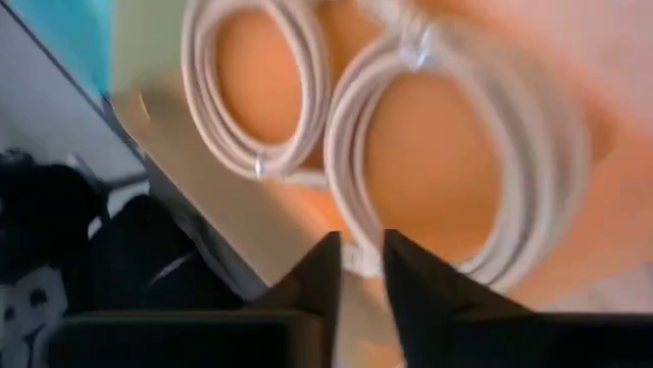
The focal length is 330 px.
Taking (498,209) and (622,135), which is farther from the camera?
(498,209)

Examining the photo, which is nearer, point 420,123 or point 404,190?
point 420,123

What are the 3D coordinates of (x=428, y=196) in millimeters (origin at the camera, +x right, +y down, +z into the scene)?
(61, 7, 199)

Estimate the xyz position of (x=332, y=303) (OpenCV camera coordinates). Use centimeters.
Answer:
(0.1, 2.4, 6.8)

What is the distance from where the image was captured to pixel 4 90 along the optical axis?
8.249 feet

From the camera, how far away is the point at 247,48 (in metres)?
0.22

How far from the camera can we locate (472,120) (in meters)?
0.17

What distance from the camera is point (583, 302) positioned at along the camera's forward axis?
175 mm

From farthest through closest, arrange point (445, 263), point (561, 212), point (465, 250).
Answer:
point (465, 250)
point (561, 212)
point (445, 263)

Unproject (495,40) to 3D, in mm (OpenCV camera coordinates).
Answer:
(75, -65, 146)

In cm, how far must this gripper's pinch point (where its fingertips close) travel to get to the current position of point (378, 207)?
11.6

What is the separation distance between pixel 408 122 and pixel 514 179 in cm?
6.2

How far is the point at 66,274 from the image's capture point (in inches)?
25.35

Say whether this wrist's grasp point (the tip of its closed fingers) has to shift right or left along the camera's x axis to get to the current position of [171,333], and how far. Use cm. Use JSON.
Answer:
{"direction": "left", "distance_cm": 2.7}

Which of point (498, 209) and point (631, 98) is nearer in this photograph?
point (631, 98)

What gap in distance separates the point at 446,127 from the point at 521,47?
49mm

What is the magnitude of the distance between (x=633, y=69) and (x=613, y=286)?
0.346 ft

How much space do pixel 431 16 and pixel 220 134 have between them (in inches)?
6.15

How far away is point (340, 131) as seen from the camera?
192 millimetres

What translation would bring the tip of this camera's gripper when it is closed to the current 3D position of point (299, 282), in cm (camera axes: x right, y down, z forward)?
(-1.6, 0.2, -4.1)

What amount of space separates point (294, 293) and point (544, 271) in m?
0.17

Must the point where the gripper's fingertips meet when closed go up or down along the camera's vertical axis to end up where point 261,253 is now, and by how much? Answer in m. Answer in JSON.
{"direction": "down", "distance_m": 0.025}

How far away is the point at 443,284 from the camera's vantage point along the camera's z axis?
0.221ft

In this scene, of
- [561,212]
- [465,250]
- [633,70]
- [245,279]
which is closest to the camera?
[633,70]

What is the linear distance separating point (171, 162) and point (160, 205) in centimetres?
56.2

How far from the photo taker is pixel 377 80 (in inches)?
6.75

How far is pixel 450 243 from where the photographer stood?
20.4 centimetres
